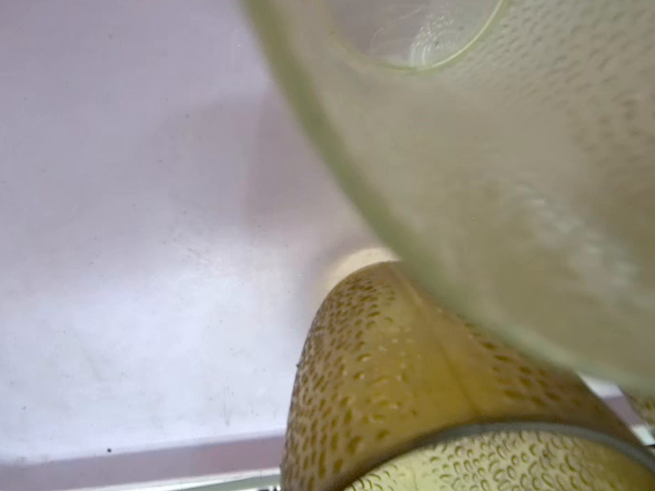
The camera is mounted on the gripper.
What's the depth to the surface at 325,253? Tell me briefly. Looks like 151 mm.
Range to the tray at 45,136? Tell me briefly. 128 mm.
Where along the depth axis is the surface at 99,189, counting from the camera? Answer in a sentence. I'd estimate 135 mm.
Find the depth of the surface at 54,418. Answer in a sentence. I'd say 164 mm.
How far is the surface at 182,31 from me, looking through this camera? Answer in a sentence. The camera is 123 mm from the surface at 182,31.
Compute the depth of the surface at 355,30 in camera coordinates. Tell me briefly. 128 mm from the camera.
